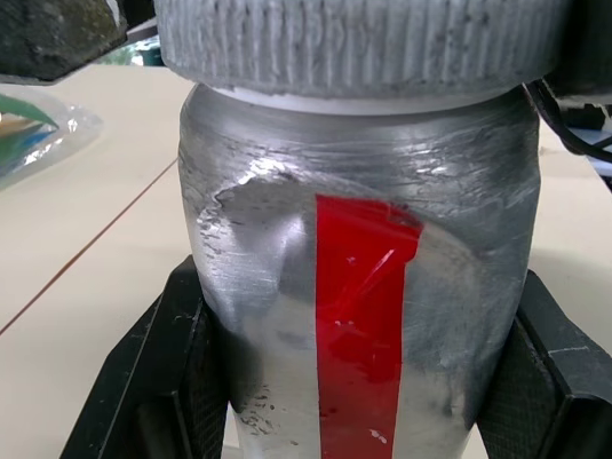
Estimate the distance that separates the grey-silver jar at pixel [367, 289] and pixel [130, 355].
~3.4 centimetres

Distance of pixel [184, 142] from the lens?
~6.3 centimetres

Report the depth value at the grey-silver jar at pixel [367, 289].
~5.7 centimetres

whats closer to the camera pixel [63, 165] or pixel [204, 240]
Pixel [204, 240]

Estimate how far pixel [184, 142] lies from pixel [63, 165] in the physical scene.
~37.9 centimetres

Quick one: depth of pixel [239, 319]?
~6.5 centimetres

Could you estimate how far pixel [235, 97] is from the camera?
~5.4 centimetres

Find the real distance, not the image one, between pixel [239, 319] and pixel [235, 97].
~3.1 centimetres

